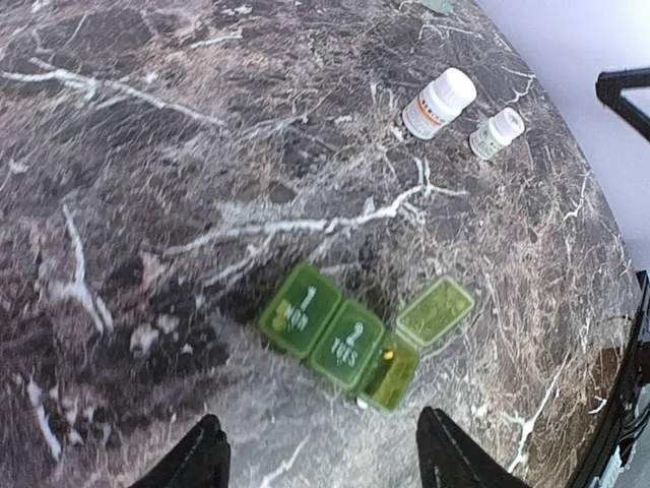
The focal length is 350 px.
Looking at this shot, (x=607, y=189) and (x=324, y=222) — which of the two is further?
(x=607, y=189)

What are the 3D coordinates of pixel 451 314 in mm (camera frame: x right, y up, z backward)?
(73, -37, -177)

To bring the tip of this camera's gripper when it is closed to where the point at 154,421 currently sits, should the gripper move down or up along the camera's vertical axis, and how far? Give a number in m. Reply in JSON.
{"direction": "down", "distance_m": 0.030}

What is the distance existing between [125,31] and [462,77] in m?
0.248

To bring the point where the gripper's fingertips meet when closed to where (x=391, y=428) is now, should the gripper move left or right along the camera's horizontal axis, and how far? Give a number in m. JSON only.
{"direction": "right", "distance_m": 0.042}

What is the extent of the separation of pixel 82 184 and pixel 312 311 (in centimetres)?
14.1

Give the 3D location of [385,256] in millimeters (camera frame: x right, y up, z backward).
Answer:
(44, -7, -218)

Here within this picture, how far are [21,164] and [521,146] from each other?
1.464 feet

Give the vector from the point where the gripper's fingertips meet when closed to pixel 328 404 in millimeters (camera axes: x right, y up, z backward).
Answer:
(4, -32, -84)

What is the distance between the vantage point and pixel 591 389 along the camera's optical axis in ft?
0.913

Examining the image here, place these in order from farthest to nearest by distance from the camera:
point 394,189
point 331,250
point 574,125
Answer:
point 574,125 > point 394,189 > point 331,250

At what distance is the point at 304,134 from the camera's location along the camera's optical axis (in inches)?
8.74

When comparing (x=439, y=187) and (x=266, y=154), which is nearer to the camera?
(x=266, y=154)

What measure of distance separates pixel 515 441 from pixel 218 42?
384mm

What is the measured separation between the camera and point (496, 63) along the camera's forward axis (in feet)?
1.263

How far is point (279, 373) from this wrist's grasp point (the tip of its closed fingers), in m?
0.083

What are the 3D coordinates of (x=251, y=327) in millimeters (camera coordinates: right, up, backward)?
(-33, -42, -174)

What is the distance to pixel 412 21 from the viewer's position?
0.330m

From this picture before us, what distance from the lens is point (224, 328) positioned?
0.168 meters

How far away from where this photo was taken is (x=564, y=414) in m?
0.250

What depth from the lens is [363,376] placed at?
164 millimetres

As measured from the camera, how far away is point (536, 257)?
28.7cm

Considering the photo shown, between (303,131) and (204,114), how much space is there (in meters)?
0.065

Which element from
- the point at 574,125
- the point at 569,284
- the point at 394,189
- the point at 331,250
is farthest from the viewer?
the point at 574,125

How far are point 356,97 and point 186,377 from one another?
0.738 ft

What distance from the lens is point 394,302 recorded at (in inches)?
8.28

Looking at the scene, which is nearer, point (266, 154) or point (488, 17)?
point (266, 154)
